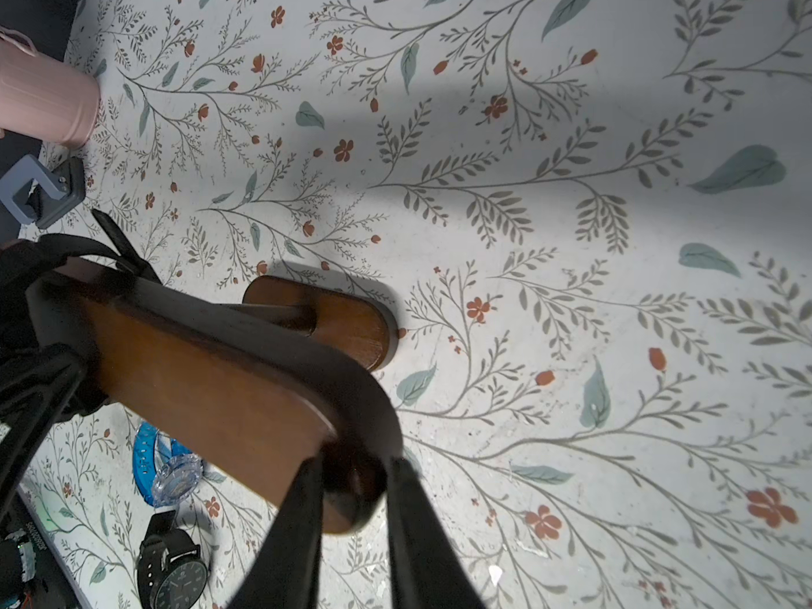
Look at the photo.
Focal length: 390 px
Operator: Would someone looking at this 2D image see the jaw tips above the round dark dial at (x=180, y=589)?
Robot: yes
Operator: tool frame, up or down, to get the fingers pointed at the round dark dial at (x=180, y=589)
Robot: down
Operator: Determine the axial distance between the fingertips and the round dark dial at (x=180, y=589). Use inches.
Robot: 3.8 in
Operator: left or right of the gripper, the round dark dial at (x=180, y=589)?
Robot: left
